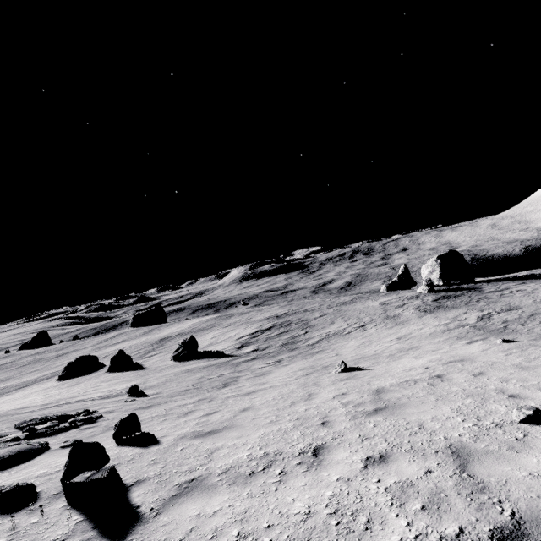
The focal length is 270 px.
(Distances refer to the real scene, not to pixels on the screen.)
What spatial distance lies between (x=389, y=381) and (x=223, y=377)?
32.7 ft

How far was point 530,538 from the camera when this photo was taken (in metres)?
2.37

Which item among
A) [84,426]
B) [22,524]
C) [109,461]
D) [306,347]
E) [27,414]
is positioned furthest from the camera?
[306,347]

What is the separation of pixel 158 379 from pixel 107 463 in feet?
48.4

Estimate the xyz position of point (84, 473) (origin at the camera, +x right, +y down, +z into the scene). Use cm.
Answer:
(-349, 382, 509)

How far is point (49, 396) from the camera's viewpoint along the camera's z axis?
760 inches

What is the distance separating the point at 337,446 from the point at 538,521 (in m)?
2.79

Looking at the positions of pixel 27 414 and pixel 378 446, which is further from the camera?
pixel 27 414

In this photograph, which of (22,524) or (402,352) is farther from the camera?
(402,352)

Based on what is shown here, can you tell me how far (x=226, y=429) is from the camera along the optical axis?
6766 millimetres

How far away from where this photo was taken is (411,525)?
2.75 m

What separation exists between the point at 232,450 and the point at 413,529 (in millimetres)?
3680

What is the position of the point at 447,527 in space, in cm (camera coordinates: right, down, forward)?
(174, 252, 265)

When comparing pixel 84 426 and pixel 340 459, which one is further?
pixel 84 426

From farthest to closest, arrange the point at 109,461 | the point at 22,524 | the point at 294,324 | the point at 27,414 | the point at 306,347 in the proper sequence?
the point at 294,324, the point at 306,347, the point at 27,414, the point at 109,461, the point at 22,524

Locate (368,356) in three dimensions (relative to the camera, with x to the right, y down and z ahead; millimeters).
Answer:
(5352, 4703, 14828)

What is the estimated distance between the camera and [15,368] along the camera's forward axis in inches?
2373

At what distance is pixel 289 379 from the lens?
40.6 feet

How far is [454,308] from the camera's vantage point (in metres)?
23.9

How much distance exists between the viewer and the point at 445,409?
19.1 ft

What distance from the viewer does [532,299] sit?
69.7ft

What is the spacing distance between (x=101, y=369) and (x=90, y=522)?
37.9 m

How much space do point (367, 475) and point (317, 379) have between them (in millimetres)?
7838
